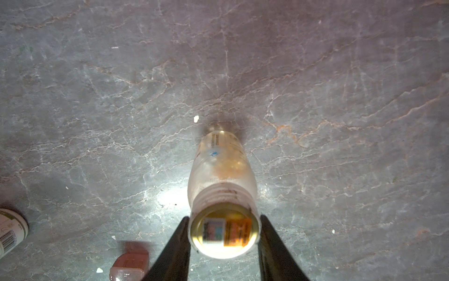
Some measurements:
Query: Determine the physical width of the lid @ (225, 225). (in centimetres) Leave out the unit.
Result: 3.4
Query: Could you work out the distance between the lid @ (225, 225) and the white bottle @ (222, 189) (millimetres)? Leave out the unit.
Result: 16
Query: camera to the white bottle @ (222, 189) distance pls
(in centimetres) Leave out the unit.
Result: 8.3
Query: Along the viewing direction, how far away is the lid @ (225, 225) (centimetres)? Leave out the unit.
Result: 7.7
